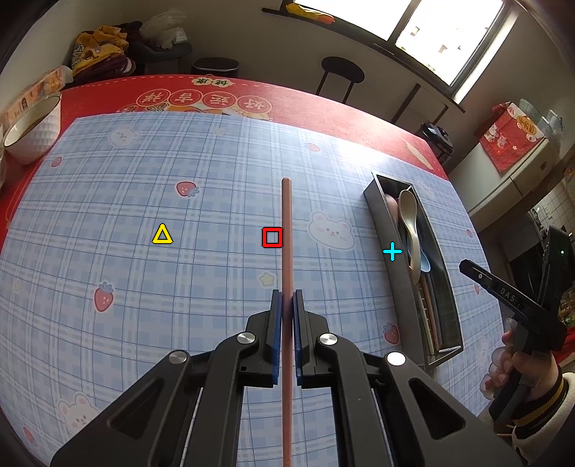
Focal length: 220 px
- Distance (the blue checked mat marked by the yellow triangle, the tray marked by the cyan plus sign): 27.5 centimeters
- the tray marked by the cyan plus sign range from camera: 26.4 centimeters
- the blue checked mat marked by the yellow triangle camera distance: 20.9 centimeters
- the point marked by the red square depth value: 24.7 centimeters
